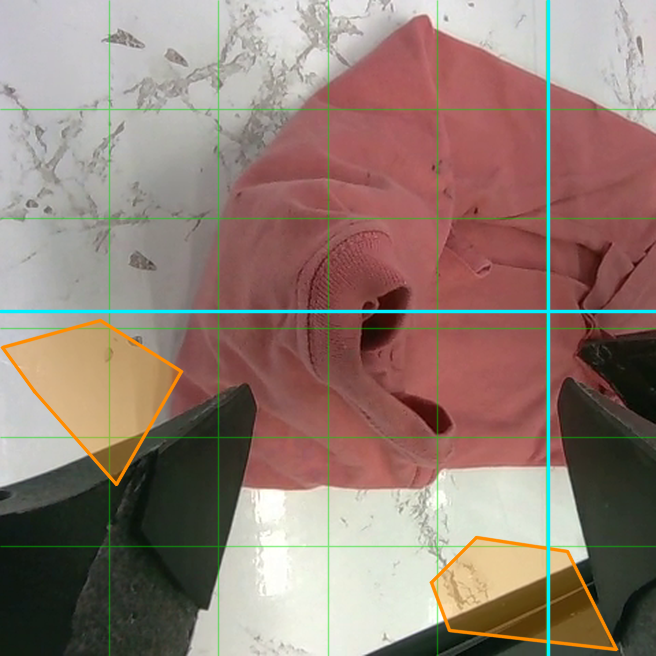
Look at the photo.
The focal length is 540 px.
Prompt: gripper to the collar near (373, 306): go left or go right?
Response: Left

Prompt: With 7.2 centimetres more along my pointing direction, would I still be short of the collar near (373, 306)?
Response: No

